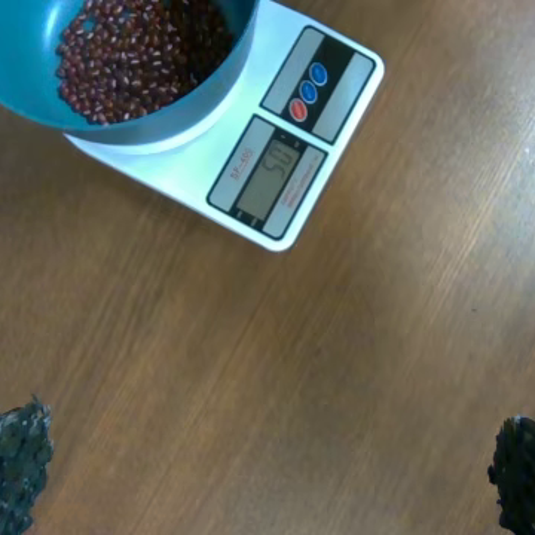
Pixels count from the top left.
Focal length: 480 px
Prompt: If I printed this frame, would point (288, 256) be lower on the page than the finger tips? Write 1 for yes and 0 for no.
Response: 0.

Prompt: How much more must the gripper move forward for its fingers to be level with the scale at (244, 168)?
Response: I'd say 9.5 inches.

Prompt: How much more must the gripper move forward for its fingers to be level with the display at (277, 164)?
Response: I'd say 9.6 inches.

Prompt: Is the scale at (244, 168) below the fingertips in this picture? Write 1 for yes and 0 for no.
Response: 0.

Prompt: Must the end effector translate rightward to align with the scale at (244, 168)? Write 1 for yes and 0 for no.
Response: 0

